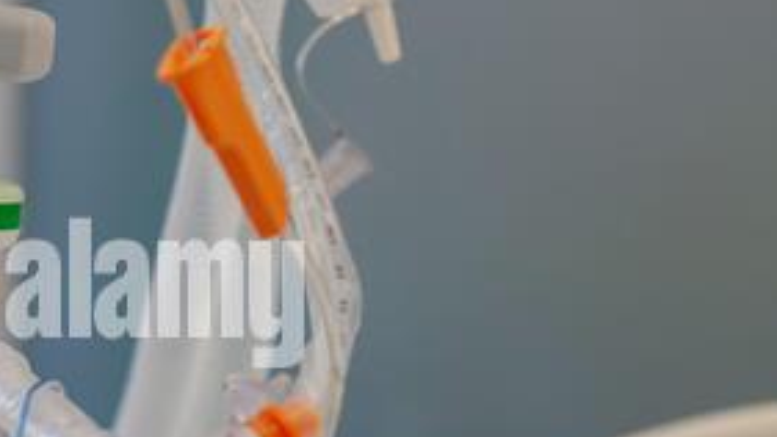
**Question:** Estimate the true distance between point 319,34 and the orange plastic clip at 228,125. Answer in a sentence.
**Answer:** It comes to 148 millimeters.

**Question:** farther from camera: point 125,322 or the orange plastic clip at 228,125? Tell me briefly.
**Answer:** Point 125,322.

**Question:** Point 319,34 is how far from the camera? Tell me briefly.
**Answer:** Somewhere near 911 millimeters.

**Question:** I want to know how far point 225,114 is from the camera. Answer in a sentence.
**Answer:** It's 772 millimeters away.

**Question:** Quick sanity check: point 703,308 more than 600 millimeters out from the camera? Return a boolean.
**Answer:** True

